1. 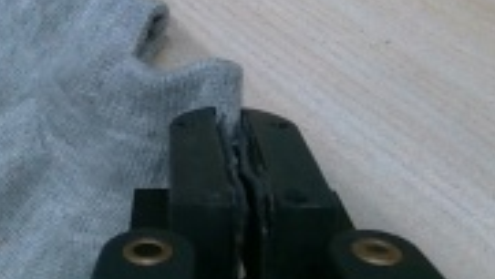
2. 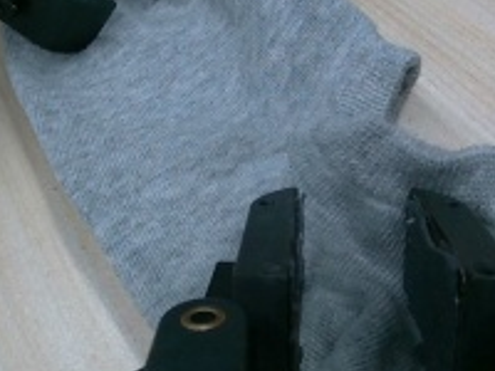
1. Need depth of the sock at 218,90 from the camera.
130 mm
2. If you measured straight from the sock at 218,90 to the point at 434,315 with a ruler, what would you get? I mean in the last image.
78 mm
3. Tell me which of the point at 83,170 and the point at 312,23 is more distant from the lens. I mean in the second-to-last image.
The point at 312,23
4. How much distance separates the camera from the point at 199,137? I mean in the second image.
123 mm
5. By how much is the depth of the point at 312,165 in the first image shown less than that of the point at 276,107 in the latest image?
32 mm
